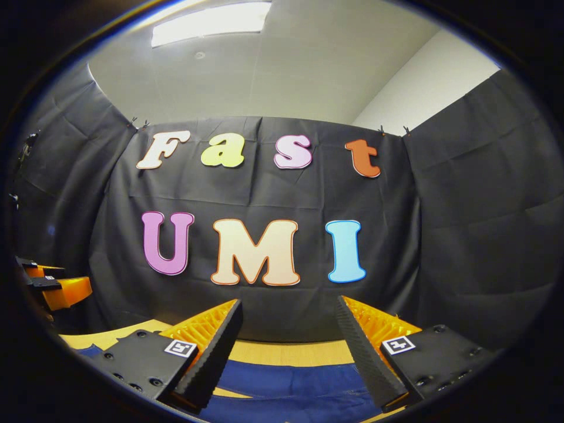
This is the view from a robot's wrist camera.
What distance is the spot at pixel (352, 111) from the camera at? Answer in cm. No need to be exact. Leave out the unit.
186

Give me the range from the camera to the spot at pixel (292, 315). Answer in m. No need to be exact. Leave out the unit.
0.64

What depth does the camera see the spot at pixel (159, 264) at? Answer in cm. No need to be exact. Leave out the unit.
66

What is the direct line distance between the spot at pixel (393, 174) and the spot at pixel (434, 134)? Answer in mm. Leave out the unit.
397

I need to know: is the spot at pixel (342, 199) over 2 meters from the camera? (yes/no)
no

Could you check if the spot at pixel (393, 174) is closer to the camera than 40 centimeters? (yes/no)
no

